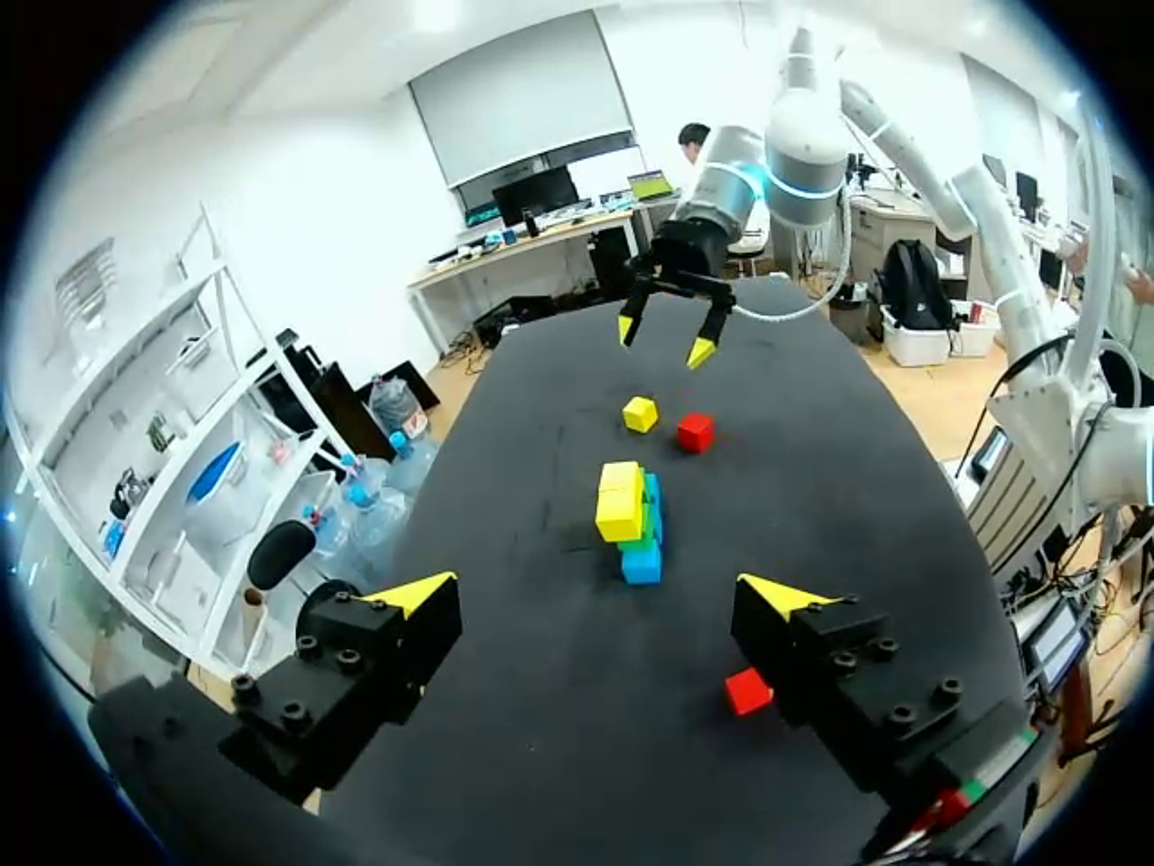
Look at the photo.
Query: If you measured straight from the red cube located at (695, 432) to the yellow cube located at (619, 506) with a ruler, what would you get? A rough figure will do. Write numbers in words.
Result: Seven inches.
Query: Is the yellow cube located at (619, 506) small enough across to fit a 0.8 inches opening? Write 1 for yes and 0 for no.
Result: 0
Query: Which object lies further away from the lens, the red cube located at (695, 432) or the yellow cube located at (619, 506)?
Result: The red cube.
